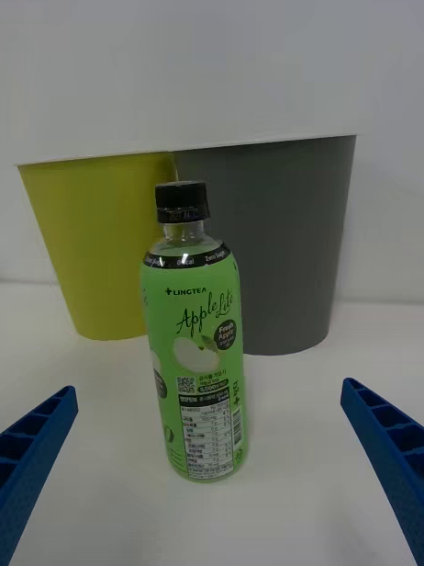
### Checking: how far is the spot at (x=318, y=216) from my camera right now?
354 millimetres

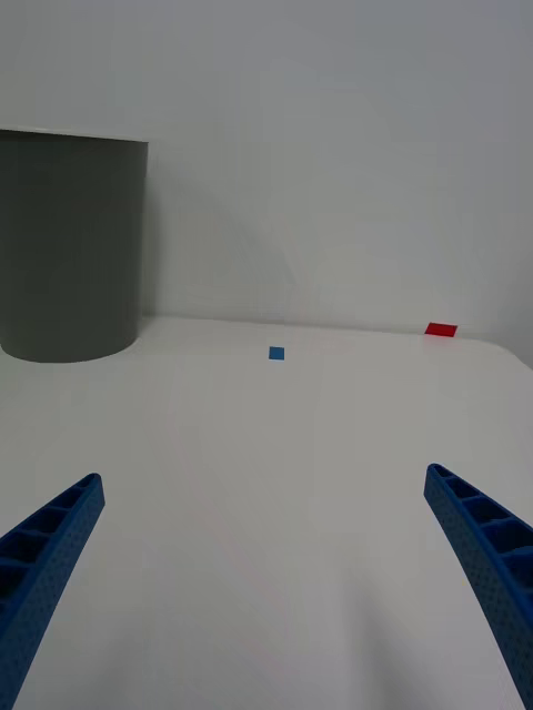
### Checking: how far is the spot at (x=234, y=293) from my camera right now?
625 millimetres

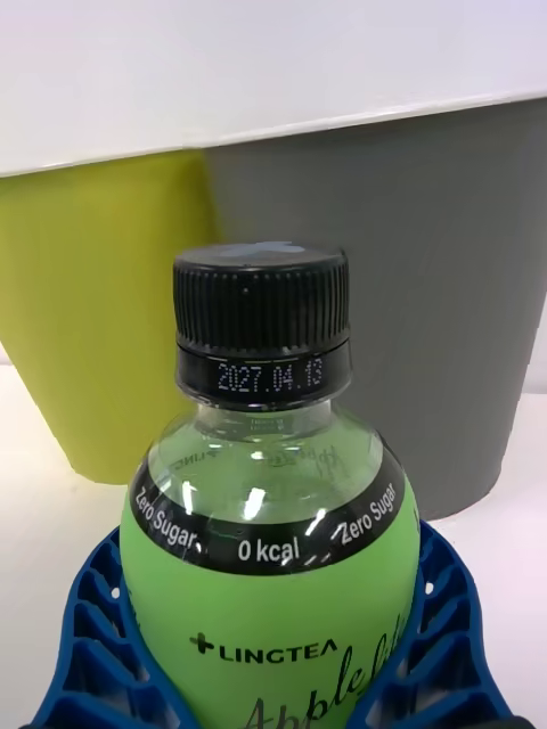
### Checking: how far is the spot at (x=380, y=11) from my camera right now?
294 millimetres

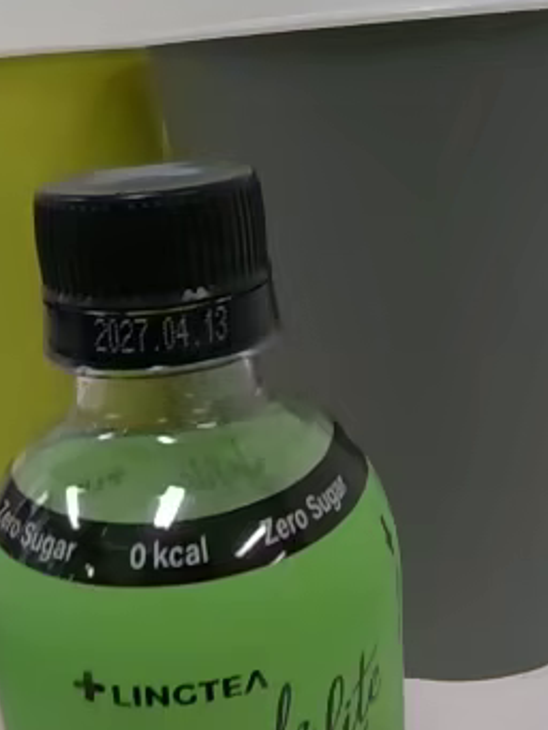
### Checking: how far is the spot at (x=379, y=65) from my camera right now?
214 millimetres

